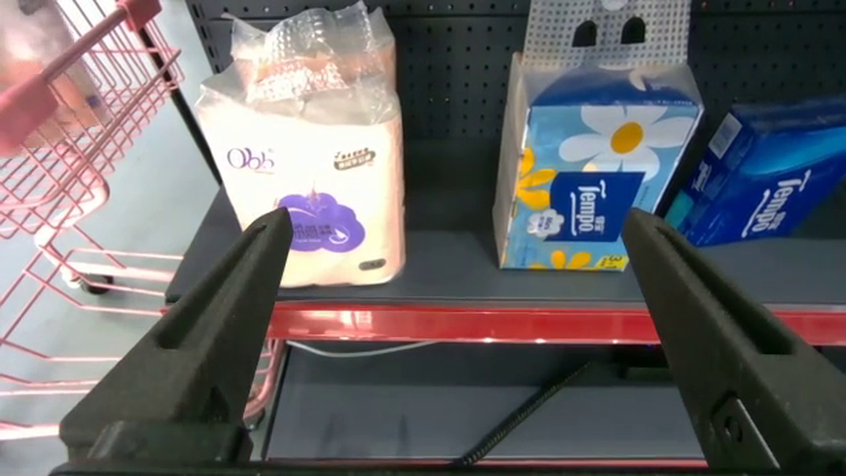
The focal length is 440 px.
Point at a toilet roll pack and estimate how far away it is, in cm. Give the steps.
Pixel: (298, 110)
Opposite edges: (214, 157), (401, 140)
Span in pixels = √((401 - 214)² + (157 - 140)²) = 188 px
Actual span ≈ 15.0 cm
Distance = focal length · actual span / span in pixels = 440 · 15.0 / 188 = 35.1 cm
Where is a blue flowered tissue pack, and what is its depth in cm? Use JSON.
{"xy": [603, 113], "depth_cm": 31.7}
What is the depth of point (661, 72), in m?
0.331
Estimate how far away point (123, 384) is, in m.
0.070
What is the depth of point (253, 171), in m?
0.348
